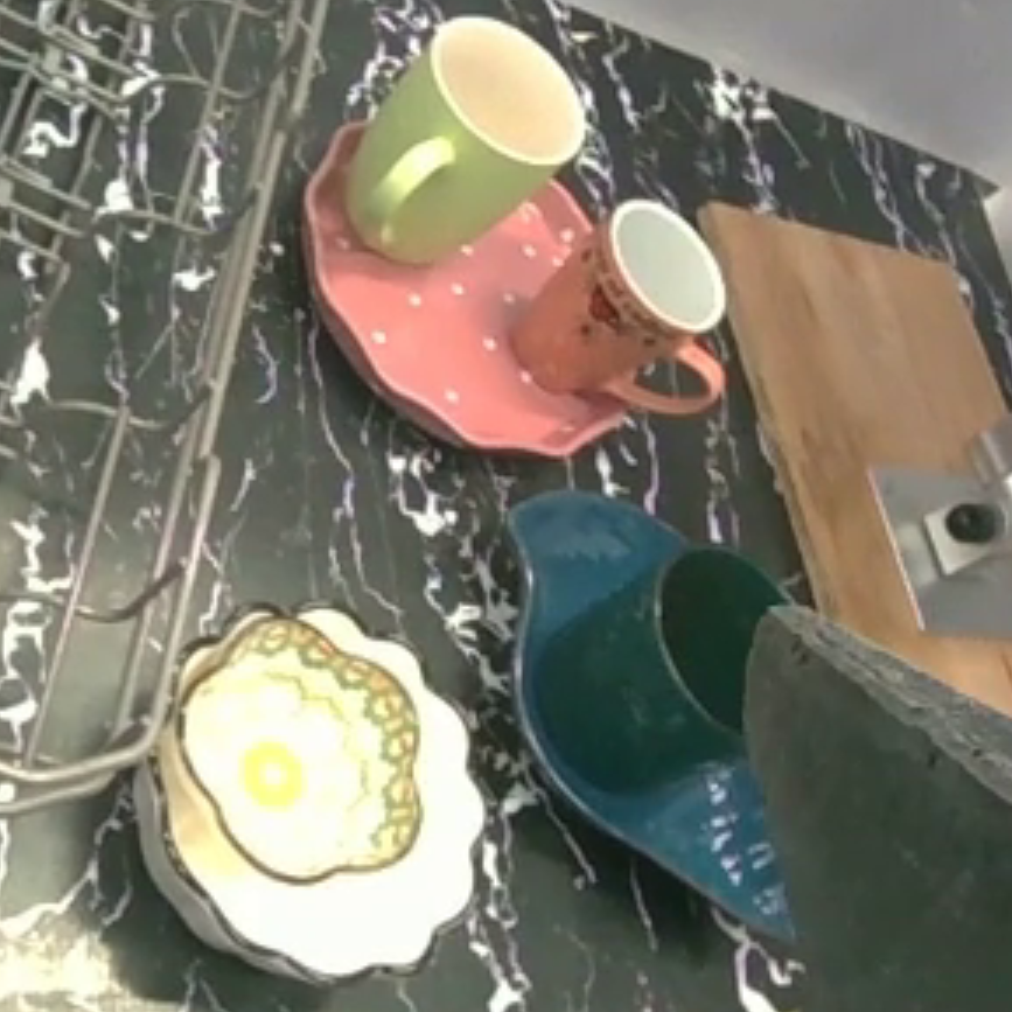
To set a cup down right next to the floral cream bowl located at 306,789, which side of the image should it go on, right or left?
A: right
B: left
Answer: B
Which side of the frame, left or right, is free of the floral cream bowl located at 306,789?
A: left
B: right
Answer: B
